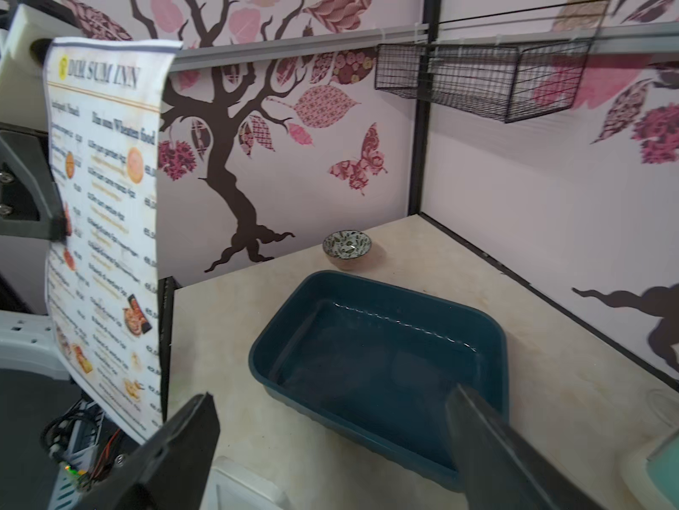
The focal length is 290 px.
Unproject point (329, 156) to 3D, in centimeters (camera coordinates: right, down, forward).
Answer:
(-2.9, -24.0, 73.4)

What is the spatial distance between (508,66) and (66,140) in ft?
2.16

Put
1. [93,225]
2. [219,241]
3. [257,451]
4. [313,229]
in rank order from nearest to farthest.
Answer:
[93,225] < [257,451] < [219,241] < [313,229]

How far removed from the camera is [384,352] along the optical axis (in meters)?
0.50

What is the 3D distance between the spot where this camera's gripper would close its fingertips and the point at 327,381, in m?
0.40

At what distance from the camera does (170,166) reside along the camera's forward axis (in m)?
0.61

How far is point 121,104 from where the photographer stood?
117mm

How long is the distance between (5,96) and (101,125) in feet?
0.42

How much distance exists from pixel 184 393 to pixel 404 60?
786mm

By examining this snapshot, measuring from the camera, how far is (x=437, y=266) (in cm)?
68.8

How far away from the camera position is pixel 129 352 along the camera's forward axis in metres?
0.15

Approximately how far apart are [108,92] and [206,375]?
0.47 meters

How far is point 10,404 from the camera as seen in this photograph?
0.47m

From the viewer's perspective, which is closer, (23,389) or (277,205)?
(23,389)

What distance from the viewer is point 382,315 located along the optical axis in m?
0.56

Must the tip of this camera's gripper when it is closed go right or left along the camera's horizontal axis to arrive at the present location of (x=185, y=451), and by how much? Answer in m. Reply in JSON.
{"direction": "left", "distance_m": 0.041}

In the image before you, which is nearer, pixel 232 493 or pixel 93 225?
pixel 93 225

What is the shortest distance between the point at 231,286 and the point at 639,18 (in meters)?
0.82

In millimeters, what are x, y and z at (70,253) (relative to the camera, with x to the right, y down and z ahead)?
(-164, -1, 169)

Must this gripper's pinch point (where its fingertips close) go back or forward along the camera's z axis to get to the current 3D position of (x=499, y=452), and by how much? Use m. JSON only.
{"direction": "back", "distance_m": 0.027}

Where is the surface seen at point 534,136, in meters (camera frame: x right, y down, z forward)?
(0.378, -0.216, 0.556)

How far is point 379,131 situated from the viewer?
2.473 ft

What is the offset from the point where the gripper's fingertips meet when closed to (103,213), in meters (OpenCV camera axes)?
(-0.117, -0.067, 0.042)

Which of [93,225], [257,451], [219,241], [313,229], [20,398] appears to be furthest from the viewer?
[313,229]

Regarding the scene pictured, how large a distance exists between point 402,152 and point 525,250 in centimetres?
39.0

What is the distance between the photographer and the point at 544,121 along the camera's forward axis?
0.53m

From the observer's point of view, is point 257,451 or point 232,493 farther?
point 257,451
